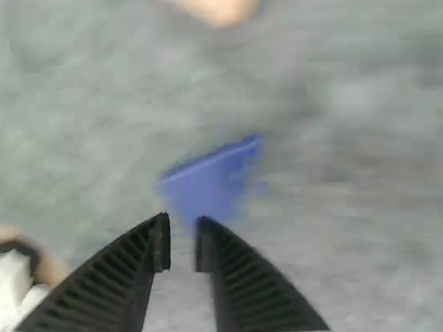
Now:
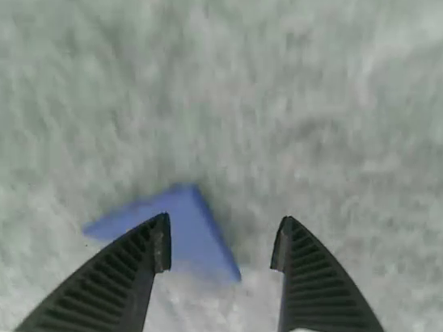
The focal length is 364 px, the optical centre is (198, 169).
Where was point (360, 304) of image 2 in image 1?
on the gripper
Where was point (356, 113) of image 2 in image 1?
out of view
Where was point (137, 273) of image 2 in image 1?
on the gripper
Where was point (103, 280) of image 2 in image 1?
on the gripper
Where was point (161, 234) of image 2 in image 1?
on the gripper
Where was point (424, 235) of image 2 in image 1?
out of view
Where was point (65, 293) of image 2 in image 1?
on the gripper
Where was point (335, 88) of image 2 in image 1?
out of view
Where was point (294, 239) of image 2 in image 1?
on the gripper
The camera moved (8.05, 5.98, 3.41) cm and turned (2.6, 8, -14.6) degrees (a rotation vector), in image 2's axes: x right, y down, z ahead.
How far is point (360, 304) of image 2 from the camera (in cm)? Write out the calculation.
Same point in image 1: it moves with the camera, so can't triangulate
Depth by eye ~ 8.8 cm
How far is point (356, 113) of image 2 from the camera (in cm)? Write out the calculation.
Same point in image 1: out of view, so can't triangulate
Depth by eye ~ 12.5 cm
